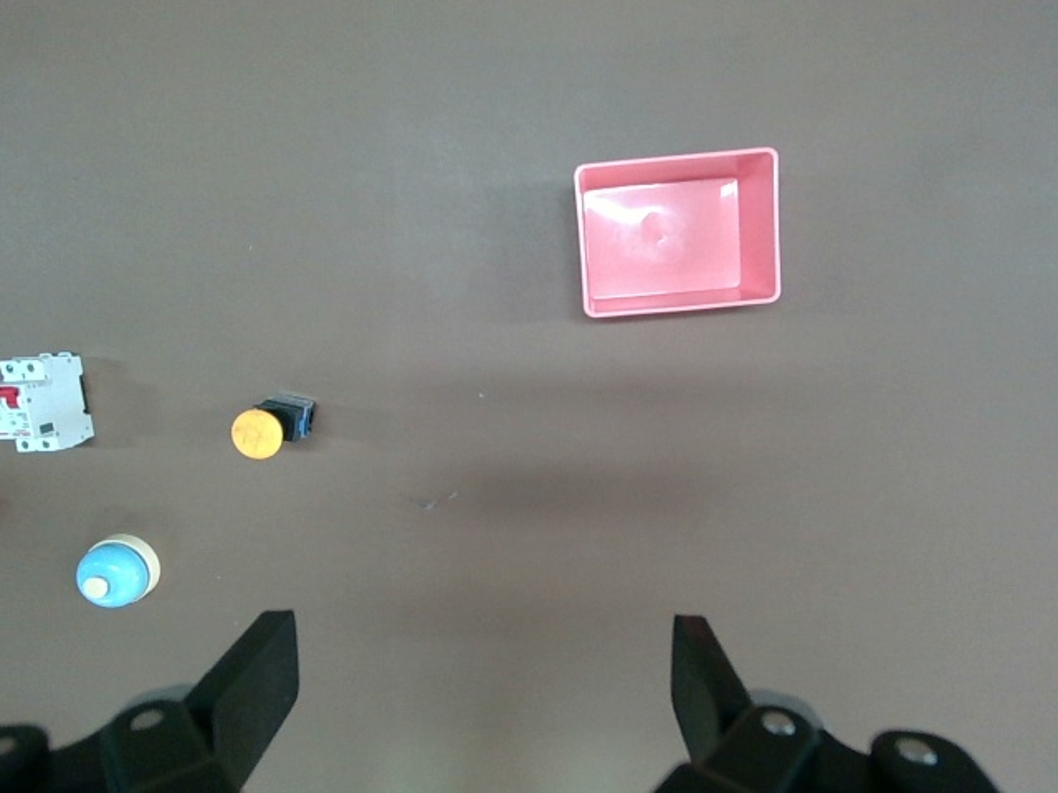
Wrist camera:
Which image direction, right or left, takes a centred tool away from the yellow button at pixel (x=255, y=430)?
Answer: Right
If you kept only the pixel columns with index above width / 2, would the yellow button at pixel (x=255, y=430) still be visible?
Answer: No
